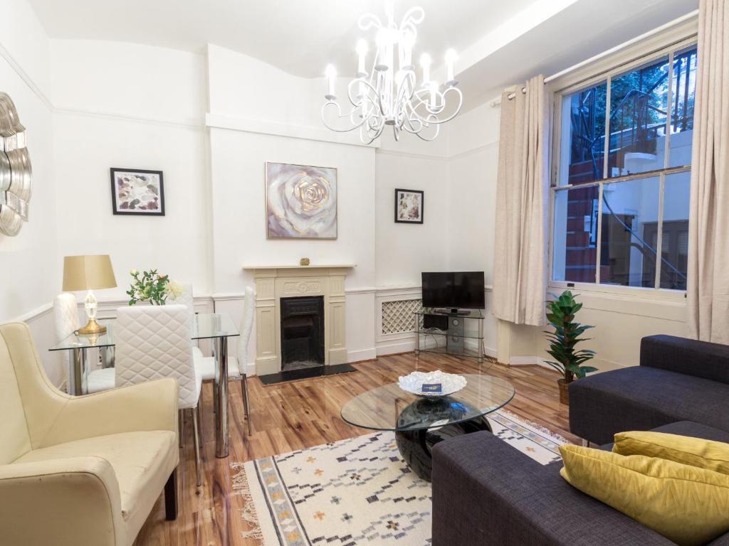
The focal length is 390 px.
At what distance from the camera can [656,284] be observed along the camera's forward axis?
3223 millimetres

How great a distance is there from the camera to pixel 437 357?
4.68 m

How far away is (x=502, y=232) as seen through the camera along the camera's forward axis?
4.21m

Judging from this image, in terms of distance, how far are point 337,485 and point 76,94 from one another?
386cm

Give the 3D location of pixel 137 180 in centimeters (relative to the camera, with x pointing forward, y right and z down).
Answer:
(366, -211, -87)

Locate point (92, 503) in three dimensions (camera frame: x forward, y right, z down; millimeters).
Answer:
(1191, -823, 700)

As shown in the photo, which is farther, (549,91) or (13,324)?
(549,91)

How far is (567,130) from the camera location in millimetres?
3973

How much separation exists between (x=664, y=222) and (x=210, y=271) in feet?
13.4

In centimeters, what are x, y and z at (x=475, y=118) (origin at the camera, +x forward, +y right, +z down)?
(472, 133, -186)

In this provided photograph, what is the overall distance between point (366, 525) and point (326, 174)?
336 centimetres

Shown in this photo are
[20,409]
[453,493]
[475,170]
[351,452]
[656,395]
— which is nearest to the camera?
[453,493]

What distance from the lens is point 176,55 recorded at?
3793 mm

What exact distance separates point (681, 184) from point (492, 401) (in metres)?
2.38

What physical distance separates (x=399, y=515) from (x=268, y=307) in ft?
8.41

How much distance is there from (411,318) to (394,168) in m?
1.89

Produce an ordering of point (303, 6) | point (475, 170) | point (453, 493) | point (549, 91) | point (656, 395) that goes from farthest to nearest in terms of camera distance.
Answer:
point (475, 170) > point (549, 91) > point (303, 6) > point (656, 395) > point (453, 493)

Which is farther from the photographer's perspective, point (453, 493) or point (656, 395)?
point (656, 395)

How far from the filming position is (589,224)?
12.3 ft

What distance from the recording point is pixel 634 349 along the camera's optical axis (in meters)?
3.29

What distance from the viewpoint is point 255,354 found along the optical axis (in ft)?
13.2

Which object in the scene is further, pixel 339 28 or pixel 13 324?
pixel 339 28

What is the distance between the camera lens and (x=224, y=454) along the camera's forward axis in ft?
7.93
